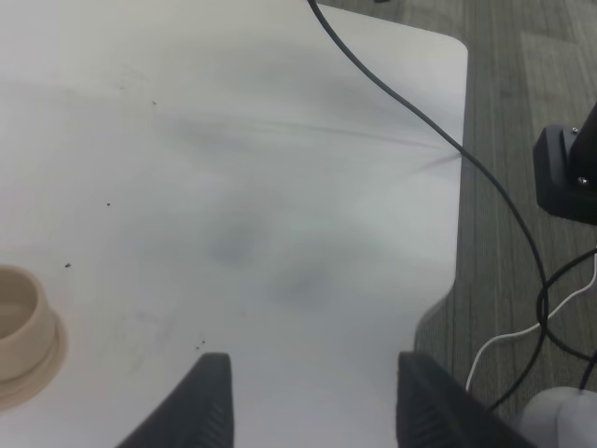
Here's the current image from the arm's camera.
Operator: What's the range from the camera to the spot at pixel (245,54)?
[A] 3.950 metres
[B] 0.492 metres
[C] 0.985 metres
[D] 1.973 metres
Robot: [B]
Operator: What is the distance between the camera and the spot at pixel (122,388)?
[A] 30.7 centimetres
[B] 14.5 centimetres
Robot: [A]
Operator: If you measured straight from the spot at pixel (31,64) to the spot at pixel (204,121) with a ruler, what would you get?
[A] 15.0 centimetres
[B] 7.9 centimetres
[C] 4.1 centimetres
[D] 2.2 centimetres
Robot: [A]
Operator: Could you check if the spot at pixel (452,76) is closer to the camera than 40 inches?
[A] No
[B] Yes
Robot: [B]
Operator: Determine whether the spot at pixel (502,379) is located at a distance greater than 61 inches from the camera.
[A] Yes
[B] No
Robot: [B]
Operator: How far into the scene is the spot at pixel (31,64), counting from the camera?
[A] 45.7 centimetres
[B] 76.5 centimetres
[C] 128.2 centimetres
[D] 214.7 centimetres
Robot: [A]
